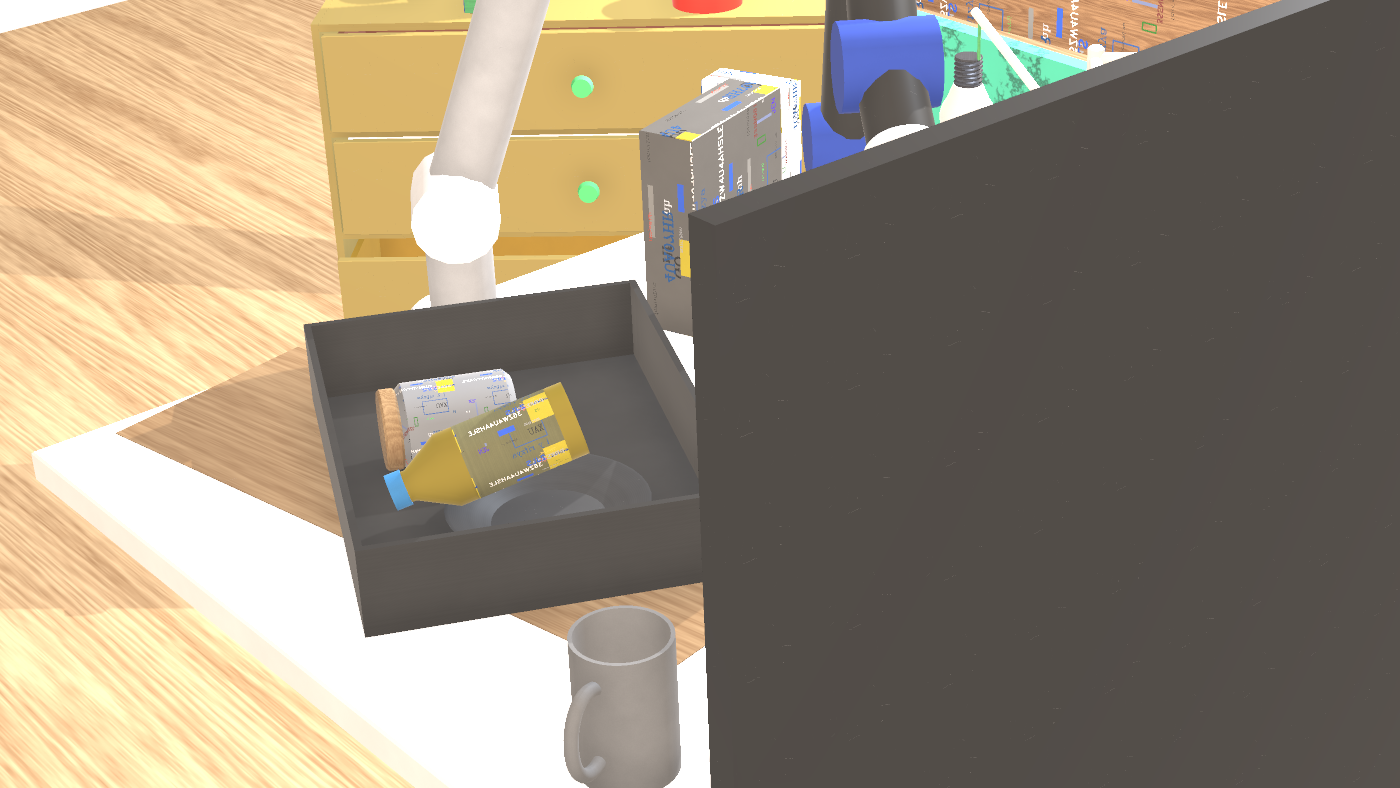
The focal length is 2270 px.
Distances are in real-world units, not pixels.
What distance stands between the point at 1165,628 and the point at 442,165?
2.800 ft

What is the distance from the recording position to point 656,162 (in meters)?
2.055

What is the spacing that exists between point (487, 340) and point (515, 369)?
0.040m

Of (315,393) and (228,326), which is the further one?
(228,326)

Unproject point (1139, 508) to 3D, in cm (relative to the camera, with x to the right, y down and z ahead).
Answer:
(26.9, 7.0, 138.5)

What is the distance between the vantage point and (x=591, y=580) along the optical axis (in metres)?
1.712

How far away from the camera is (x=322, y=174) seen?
168.24 inches

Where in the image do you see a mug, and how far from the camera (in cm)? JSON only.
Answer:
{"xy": [623, 700], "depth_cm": 146.9}

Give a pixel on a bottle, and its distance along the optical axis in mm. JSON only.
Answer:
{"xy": [492, 451], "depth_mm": 1778}

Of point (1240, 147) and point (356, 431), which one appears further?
point (356, 431)

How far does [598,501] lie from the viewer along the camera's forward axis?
183.8 centimetres

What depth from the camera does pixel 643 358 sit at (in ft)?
6.689

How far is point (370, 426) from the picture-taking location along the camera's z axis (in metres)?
1.975

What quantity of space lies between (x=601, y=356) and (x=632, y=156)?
82.0cm

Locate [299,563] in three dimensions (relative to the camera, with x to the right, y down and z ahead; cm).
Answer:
(-31.5, 13.3, 178.3)

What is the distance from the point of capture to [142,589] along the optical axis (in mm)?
2985

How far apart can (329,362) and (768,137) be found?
18.39 inches

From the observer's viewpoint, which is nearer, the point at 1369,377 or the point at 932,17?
the point at 1369,377

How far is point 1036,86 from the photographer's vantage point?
1.920m
